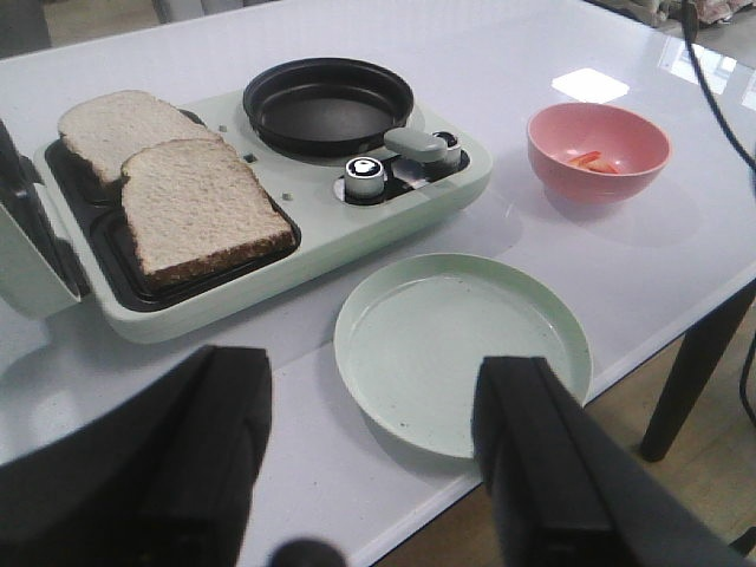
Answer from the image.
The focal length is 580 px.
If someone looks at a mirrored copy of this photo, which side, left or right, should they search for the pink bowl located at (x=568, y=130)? left
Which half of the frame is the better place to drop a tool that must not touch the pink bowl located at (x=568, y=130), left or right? left
